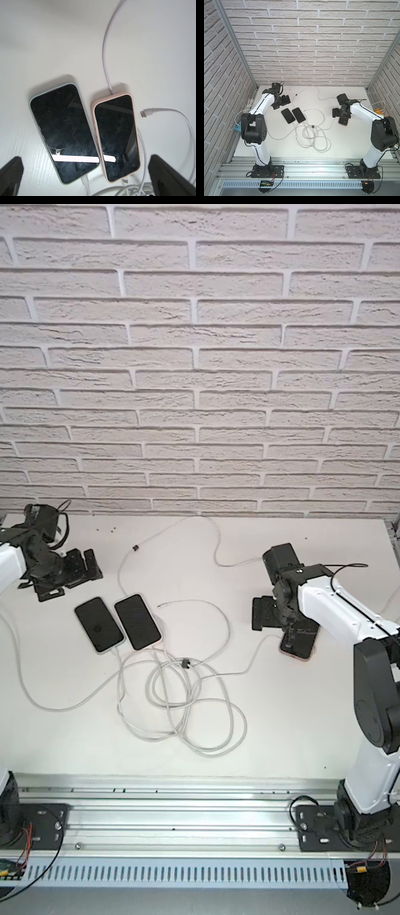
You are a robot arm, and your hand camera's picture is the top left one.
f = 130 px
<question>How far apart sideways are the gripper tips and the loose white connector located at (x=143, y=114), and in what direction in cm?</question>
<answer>Right by 11.1 centimetres.</answer>
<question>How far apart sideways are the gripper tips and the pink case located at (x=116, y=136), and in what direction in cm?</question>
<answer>Right by 5.2 centimetres.</answer>
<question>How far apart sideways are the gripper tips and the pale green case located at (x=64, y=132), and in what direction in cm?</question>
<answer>Left by 3.5 centimetres.</answer>
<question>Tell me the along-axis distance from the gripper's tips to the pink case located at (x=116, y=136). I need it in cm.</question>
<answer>Roughly 11.0 centimetres.</answer>
